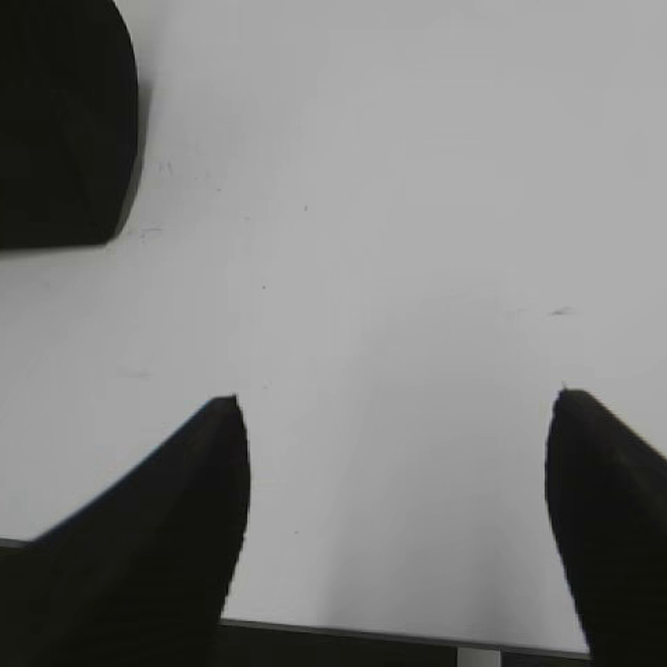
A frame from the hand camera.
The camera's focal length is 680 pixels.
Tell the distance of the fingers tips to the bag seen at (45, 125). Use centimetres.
29cm from the fingertips.

